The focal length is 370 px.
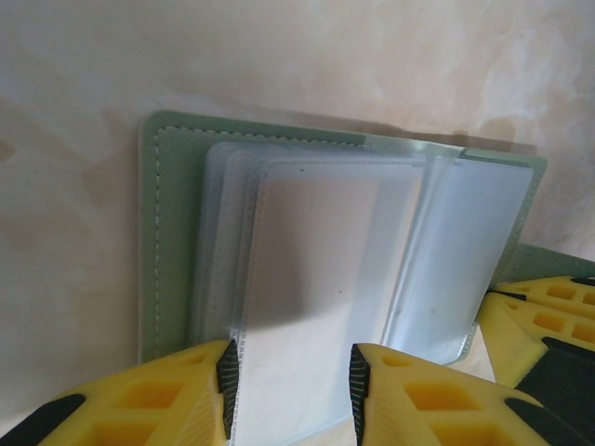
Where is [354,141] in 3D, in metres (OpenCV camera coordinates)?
(0.018, -0.024, 0.103)

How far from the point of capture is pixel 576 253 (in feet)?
0.737

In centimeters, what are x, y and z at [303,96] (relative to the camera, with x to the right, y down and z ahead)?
(0.3, -3.2, 9.0)

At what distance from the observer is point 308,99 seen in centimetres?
9.1

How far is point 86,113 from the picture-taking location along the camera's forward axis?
68 mm

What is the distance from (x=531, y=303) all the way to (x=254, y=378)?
128mm

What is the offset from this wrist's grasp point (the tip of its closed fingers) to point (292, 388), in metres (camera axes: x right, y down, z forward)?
(0.000, 0.017, 0.020)

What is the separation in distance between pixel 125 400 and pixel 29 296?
31mm

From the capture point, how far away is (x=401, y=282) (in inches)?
4.95

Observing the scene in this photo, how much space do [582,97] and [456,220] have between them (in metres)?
0.092

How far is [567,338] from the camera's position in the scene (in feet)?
0.445

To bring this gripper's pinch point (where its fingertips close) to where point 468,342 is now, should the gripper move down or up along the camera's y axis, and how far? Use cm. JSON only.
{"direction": "down", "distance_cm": 2.3}

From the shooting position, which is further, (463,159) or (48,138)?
(463,159)

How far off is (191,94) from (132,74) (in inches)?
0.46

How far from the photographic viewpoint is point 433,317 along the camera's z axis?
0.147 metres

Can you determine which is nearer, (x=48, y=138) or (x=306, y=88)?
(x=48, y=138)

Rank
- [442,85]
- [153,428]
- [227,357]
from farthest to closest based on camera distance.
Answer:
[442,85]
[227,357]
[153,428]

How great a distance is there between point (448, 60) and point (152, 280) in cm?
10.6

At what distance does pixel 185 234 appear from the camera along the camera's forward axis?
0.086 m

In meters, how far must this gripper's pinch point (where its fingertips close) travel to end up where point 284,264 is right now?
0.025

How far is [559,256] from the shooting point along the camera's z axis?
0.591ft

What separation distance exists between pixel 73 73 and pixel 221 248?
4.4cm

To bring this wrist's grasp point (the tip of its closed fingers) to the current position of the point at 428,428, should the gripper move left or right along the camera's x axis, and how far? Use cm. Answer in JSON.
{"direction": "right", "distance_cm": 2.0}

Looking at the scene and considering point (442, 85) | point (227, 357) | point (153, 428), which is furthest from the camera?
point (442, 85)

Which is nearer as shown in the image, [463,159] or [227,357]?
[227,357]

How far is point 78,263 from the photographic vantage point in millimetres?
77

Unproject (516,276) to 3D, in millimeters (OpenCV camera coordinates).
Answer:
(115, 26, 186)
